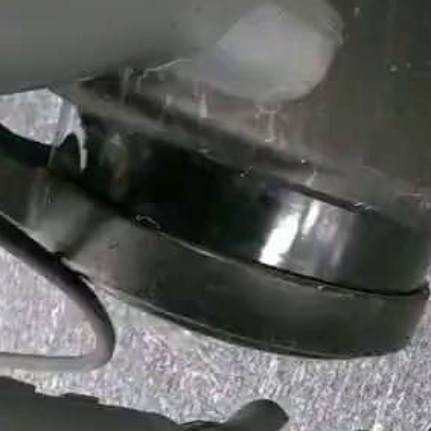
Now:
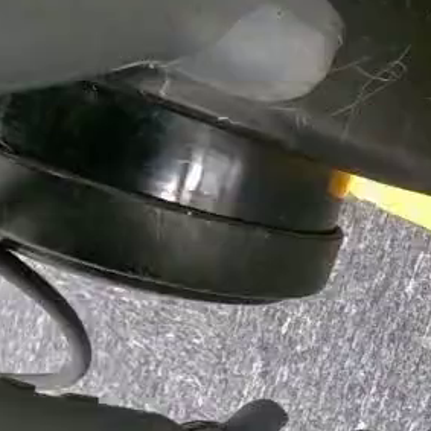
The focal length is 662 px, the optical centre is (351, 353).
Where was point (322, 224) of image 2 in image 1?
[407, 285]
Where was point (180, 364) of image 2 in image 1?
[196, 361]
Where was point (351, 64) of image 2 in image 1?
out of view
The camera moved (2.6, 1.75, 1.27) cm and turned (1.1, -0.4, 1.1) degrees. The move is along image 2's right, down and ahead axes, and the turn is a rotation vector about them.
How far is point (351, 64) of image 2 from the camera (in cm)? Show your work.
In image 1: out of view, so can't triangulate
Depth ≈ 13.5 cm
